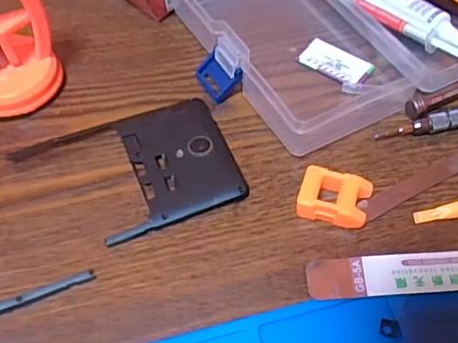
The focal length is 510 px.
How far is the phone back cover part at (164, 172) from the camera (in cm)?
26.2
